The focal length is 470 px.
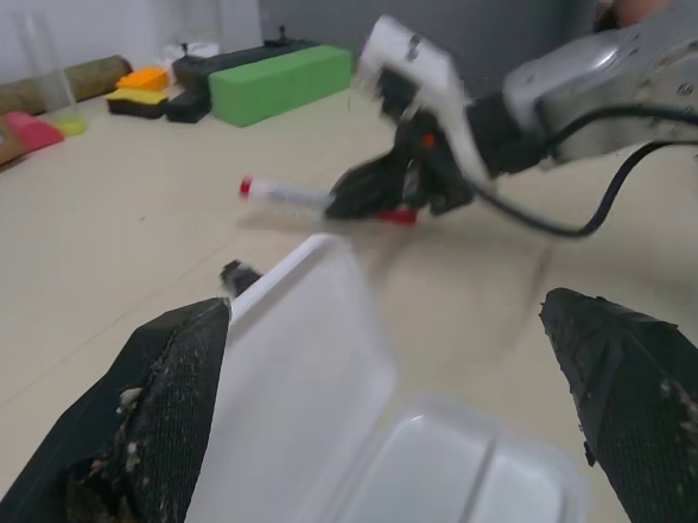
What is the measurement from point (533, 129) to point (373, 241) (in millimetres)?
139

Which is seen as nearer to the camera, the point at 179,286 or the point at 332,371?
the point at 332,371

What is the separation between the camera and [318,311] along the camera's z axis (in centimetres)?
20.0

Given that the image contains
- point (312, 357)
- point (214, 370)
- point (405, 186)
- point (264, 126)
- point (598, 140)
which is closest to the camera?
point (214, 370)

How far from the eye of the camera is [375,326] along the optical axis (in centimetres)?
23.1

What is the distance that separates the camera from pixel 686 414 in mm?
61

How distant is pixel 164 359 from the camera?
70mm

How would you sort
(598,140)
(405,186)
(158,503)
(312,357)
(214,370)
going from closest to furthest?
(158,503)
(214,370)
(312,357)
(598,140)
(405,186)

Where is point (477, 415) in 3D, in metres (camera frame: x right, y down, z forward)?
(0.066, 0.079, 0.240)

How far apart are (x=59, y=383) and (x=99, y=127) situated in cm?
41.7

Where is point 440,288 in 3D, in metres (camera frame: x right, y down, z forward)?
(0.062, 0.018, 0.320)

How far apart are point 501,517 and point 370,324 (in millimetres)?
100

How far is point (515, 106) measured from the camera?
0.896 ft

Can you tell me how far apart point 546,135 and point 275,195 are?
8.10 inches

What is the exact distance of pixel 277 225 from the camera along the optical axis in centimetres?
38.3

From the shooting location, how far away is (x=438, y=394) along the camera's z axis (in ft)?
0.824

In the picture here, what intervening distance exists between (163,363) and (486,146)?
25.5cm

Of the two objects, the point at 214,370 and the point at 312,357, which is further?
the point at 312,357

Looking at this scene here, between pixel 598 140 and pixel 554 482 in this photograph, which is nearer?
pixel 554 482

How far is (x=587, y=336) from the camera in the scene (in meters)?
0.086

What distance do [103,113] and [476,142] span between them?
530 mm

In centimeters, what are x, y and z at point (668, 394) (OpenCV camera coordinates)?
(4.4, 1.8, 6.4)

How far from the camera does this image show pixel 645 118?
0.243 metres
